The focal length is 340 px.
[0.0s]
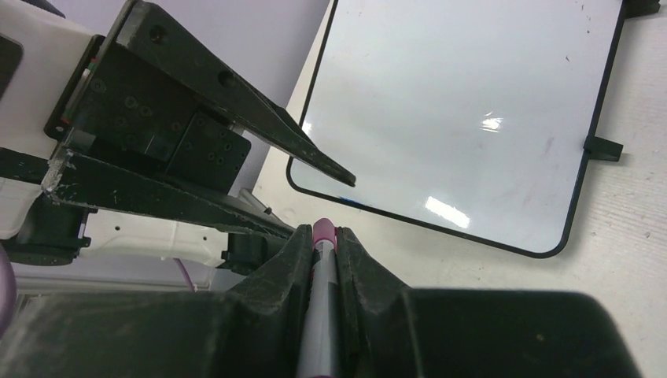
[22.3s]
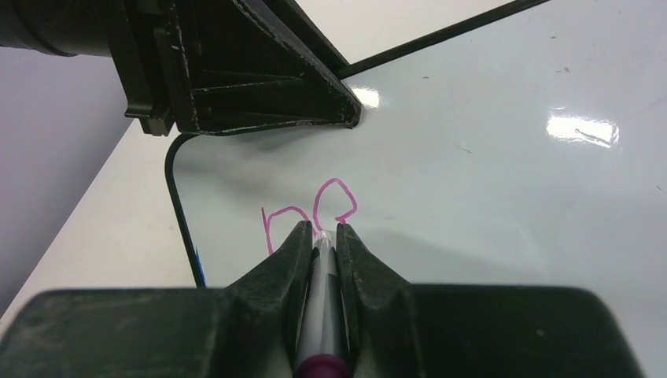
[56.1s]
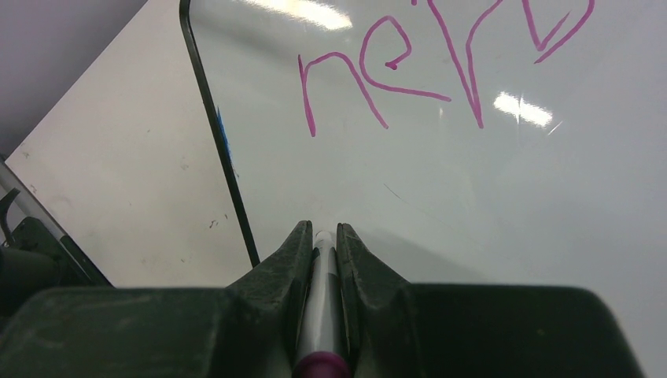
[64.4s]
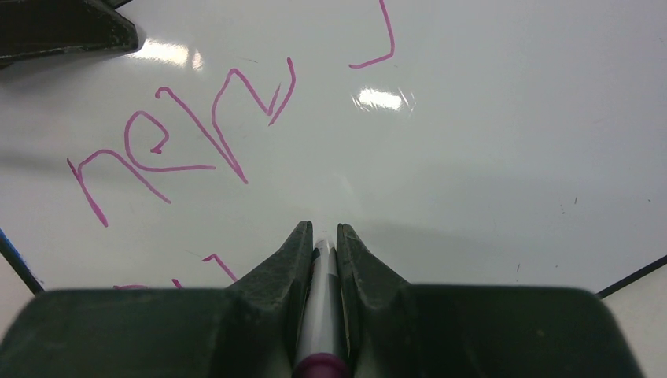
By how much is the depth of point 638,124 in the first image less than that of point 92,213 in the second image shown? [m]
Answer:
0.195 m
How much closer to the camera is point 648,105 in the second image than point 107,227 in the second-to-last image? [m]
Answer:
0.236 m
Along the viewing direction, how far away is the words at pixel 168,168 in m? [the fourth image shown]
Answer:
0.189 m
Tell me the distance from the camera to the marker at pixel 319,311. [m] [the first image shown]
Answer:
0.082 m
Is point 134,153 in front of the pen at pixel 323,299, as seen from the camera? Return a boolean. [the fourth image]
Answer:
False
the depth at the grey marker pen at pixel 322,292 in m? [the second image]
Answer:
0.098 m
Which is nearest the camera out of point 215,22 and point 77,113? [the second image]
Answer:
Point 215,22
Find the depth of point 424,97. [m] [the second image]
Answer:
0.165 m
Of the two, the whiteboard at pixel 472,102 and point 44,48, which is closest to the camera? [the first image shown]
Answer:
Point 44,48
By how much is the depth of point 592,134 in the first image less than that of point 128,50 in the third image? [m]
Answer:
0.164 m
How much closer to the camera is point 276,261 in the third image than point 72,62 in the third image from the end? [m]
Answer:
0.434 m
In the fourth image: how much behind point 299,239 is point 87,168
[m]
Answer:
0.066 m
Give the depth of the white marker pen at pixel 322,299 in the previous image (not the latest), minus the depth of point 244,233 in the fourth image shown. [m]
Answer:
-0.106 m
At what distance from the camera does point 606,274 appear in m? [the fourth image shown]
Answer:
0.217 m
